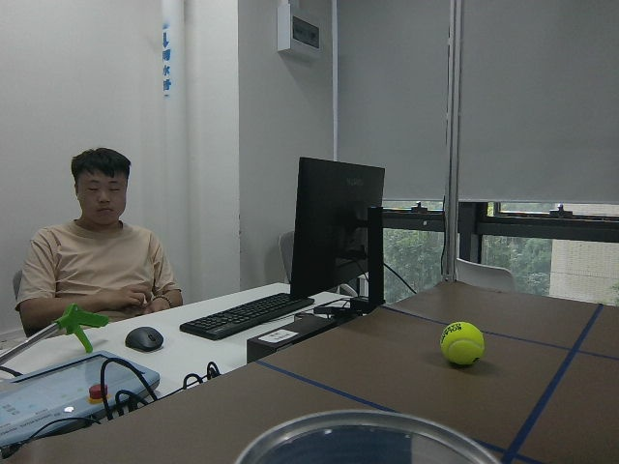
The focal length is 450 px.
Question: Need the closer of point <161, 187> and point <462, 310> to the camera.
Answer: point <462, 310>

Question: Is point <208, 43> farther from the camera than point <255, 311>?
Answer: Yes

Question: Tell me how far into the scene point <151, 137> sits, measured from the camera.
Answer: I'd estimate 2.4 m.

